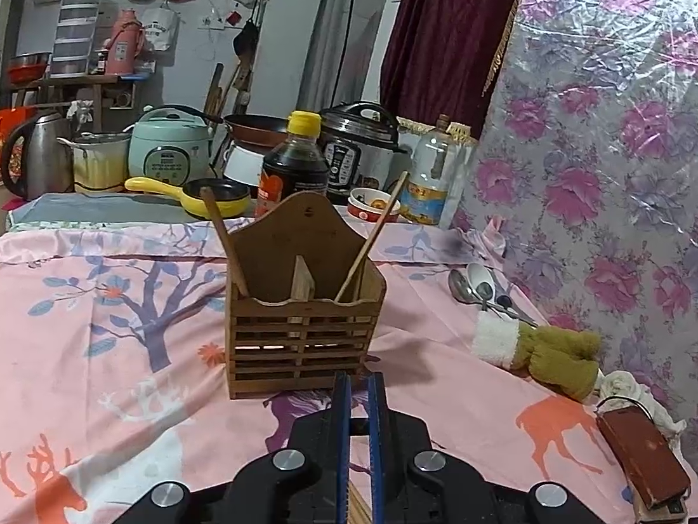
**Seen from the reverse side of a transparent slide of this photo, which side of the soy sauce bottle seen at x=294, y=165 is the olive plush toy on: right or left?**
Left.

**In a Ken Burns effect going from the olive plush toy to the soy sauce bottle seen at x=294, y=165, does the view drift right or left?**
Left.

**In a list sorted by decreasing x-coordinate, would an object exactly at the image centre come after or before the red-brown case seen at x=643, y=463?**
After.

